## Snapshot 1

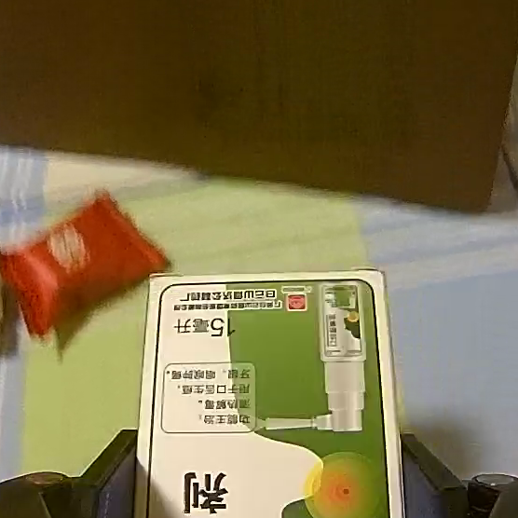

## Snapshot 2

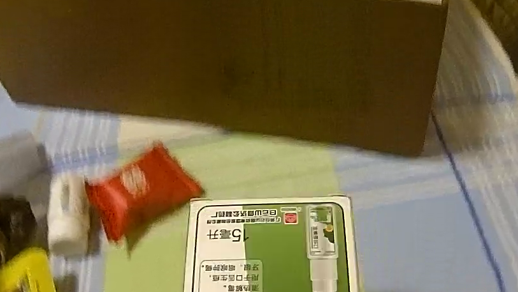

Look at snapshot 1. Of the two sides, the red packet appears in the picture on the left.
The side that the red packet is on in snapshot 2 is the left.
